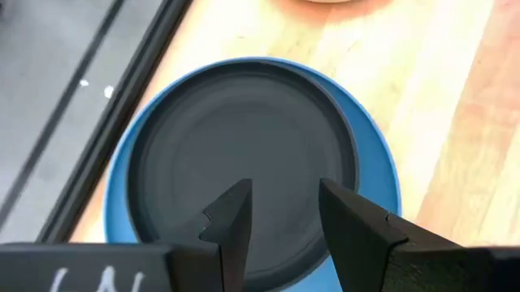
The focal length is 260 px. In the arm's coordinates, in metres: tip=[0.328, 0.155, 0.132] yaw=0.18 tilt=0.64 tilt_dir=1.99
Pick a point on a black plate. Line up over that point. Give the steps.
Black plate: at (244, 154)
Where the gripper would land: (298, 207)
Error right in the image ≈ -0.049 m
Error up in the image ≈ 0.050 m
Image right, in the arm's axes = (cos(yaw), sin(yaw)) = (cos(0.18), sin(0.18)) = (0.984, 0.179)
Image up, in the arm's axes = (-sin(yaw), cos(yaw)) = (-0.179, 0.984)
Move = error right * image right + error up * image up = -0.049 * (0.984, 0.179) + 0.050 * (-0.179, 0.984) = (-0.057, 0.040) m
New position = tip + move = (0.328, 0.155) + (-0.057, 0.040) = (0.271, 0.195) m
Length of the move = sqrt((-0.057)^2 + 0.040^2) = 0.070 m
Lined up to begin with (within 0.02 m)? 0.070 >= 0.02, so no
